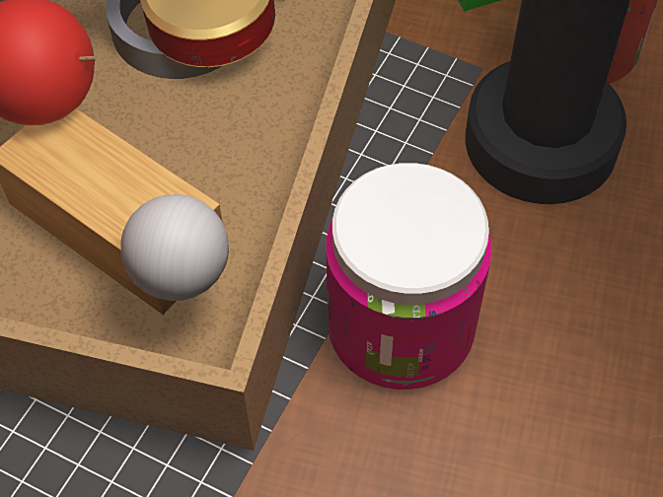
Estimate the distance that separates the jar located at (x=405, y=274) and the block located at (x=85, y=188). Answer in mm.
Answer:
209mm
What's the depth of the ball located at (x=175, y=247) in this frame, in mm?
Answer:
575mm
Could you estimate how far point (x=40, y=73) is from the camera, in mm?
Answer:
626mm
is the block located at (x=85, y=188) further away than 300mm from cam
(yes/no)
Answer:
Yes
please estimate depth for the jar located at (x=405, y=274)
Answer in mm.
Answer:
554mm
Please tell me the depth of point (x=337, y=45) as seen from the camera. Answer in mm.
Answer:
777mm
